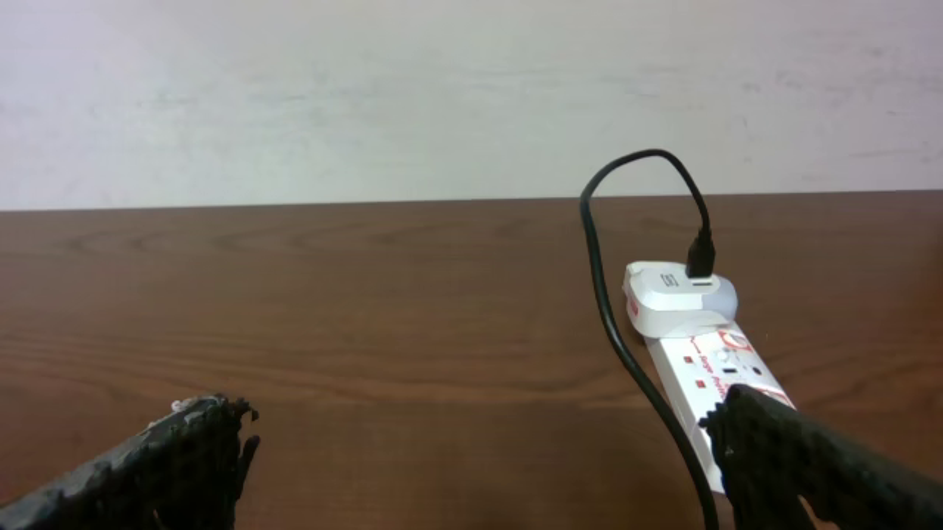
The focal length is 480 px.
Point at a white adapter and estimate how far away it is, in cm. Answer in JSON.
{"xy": [682, 309], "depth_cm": 33.0}
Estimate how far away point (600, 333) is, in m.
0.375
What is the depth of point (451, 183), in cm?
61.6
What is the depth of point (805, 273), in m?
0.425
